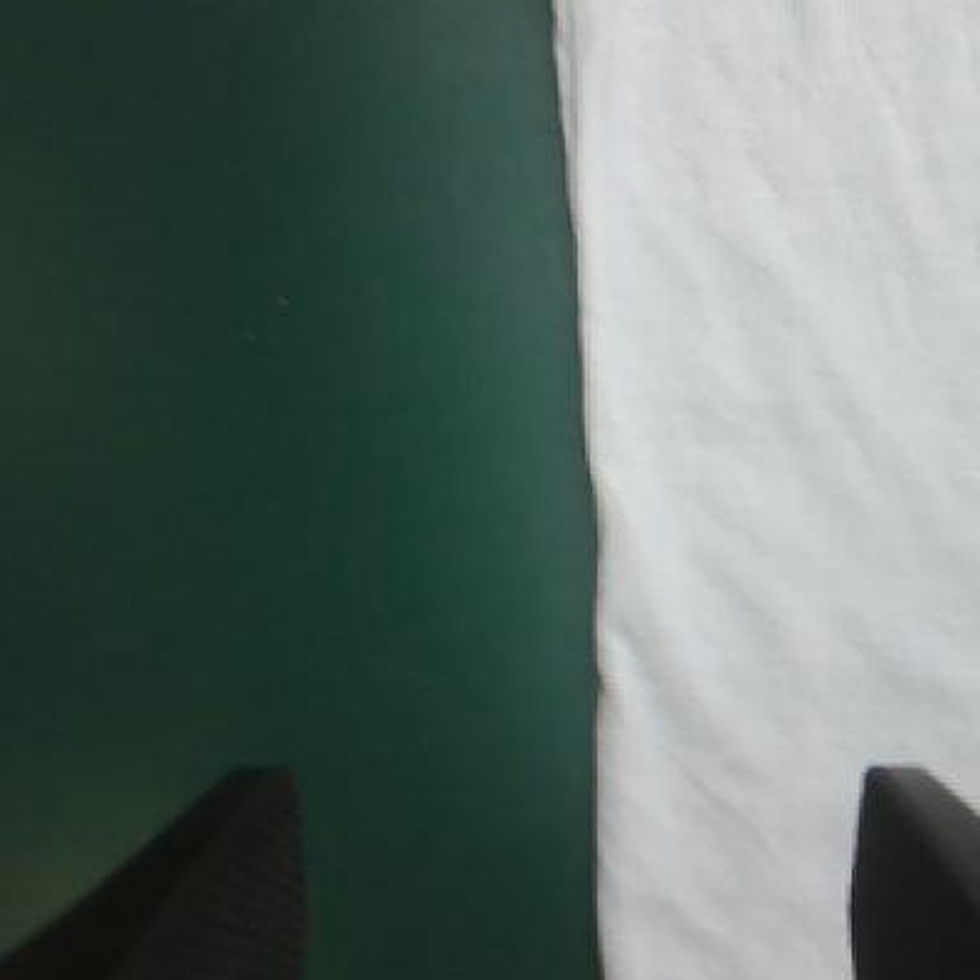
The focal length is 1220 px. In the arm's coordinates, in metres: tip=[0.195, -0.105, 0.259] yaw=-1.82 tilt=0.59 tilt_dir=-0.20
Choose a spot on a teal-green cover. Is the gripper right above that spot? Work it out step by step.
Teal-green cover: at (166, 371)
Where the gripper would land: (609, 828)
Error right in the picture ≈ -0.114 m
Error up in the picture ≈ 0.122 m
Picture right, in the arm's axes = (cos(yaw), sin(yaw)) = (cos(-1.82), sin(-1.82)) = (-0.247, -0.969)
Picture up, in the arm's axes = (-sin(yaw), cos(yaw)) = (0.969, -0.247)
Move = error right · picture right + error up · picture up = -0.114 · (-0.247, -0.969) + 0.122 · (0.969, -0.247) = (0.146, 0.080) m
Target = tip + move = (0.195, -0.105) + (0.146, 0.080) = (0.341, -0.025) m
Distance to move = √(0.146² + 0.080²) = 0.166 m
Lined up (within 0.02 m)? 0.166 ≥ 0.02, so no
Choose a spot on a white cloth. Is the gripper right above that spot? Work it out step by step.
White cloth: at (978, 371)
Where the gripper would land: (609, 828)
Error right in the picture ≈ 0.099 m
Error up in the picture ≈ 0.111 m
Picture right, in the arm's axes = (cos(yaw), sin(yaw)) = (cos(-1.82), sin(-1.82)) = (-0.247, -0.969)
Picture up, in the arm's axes = (-sin(yaw), cos(yaw)) = (0.969, -0.247)
Move = error right · picture right + error up · picture up = 0.099 · (-0.247, -0.969) + 0.111 · (0.969, -0.247) = (0.083, -0.123) m
Target = tip + move = (0.195, -0.105) + (0.083, -0.123) = (0.278, -0.228) m
Distance to move = √(0.083² + (-0.123)²) = 0.148 m
Lined up (within 0.02 m)? 0.148 ≥ 0.02, so no
